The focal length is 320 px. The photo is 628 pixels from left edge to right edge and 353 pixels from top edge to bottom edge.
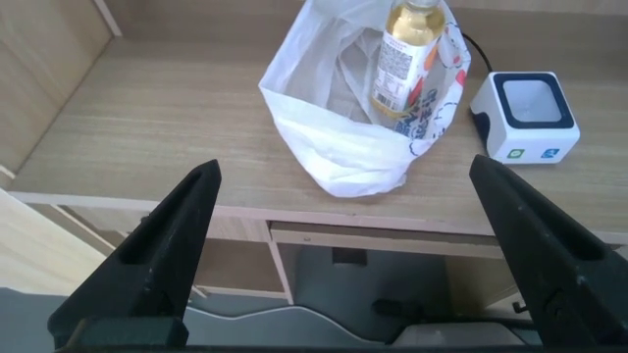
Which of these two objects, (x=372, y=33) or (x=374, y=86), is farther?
(x=372, y=33)

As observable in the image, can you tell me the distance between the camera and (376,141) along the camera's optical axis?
0.355 m

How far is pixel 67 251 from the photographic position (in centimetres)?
61.7

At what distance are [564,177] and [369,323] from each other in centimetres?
71.6

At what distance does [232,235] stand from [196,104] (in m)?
0.210

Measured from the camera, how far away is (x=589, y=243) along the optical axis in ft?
0.278

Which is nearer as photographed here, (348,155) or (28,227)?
(348,155)

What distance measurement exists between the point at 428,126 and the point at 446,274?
0.799 m

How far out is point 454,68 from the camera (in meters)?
0.430

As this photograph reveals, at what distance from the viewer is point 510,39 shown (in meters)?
0.593

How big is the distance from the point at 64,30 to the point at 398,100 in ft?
1.651

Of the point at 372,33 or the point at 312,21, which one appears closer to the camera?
the point at 312,21

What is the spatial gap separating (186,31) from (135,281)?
2.044ft

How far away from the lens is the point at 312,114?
1.176 feet

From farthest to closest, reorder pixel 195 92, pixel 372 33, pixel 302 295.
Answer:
1. pixel 302 295
2. pixel 372 33
3. pixel 195 92

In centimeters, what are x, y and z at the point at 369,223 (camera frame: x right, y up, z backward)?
(6.7, -4.8, -40.0)

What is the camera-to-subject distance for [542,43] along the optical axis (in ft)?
1.934

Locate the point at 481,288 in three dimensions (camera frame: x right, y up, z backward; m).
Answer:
(0.442, -0.279, -0.861)

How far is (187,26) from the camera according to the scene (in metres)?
0.593

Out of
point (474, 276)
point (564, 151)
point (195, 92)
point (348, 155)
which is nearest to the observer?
point (348, 155)

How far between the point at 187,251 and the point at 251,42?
54.9 centimetres

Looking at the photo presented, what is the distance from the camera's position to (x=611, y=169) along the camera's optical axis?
1.444ft

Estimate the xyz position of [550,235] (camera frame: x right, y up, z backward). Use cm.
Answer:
(6.4, -1.4, -8.8)
